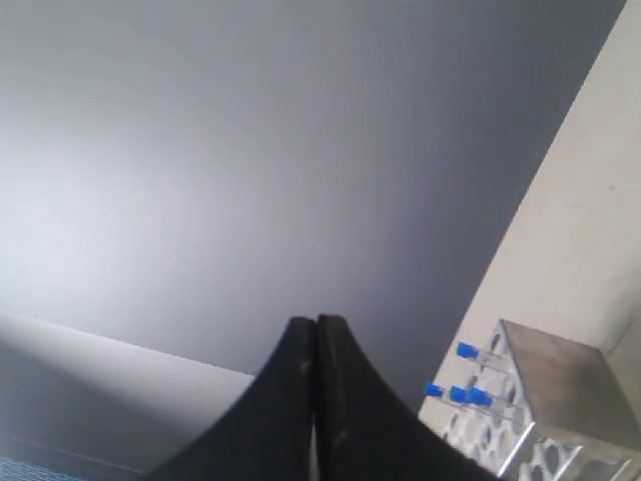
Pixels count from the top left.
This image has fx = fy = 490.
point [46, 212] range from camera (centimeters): 89.3
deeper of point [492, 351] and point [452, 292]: point [452, 292]
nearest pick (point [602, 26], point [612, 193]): point [612, 193]
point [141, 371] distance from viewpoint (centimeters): 104.1
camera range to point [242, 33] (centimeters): 72.7
